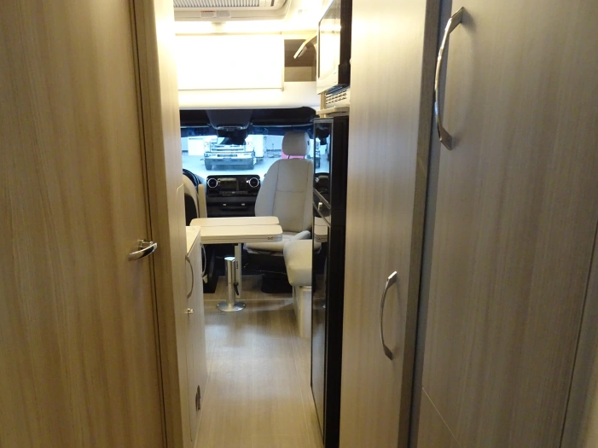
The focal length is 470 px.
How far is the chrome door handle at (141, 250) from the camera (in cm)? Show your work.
Endpoints: (127, 257), (157, 243)
Real span ≈ 10.0 cm
Span in pixels = √((157 − 127)² + (257 − 243)²) = 33 px
Distance from the camera = focal length × real span ÷ span in pixels = 470 × 10.0 ÷ 33 = 142.4 cm
